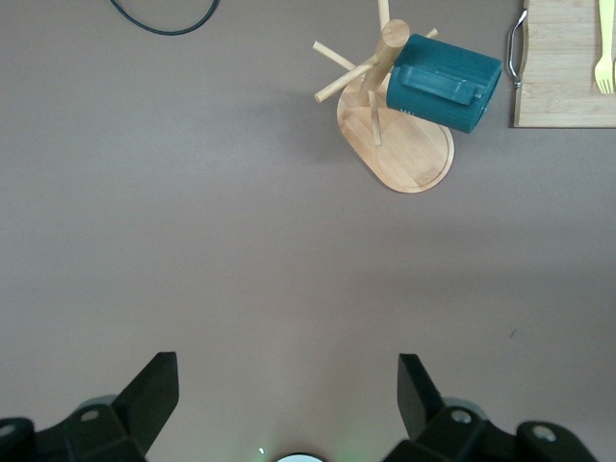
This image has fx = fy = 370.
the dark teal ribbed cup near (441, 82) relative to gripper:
right: 5.4 inches / up: 7.6 inches / forward: 8.5 inches
